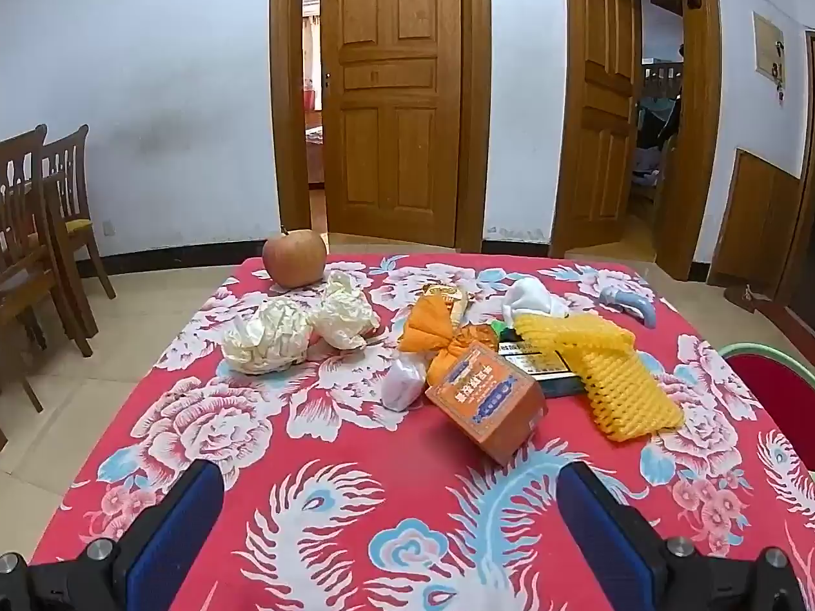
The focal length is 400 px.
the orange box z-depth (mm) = 201
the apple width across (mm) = 69
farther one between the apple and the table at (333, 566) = apple
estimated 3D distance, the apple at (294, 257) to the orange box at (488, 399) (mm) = 276
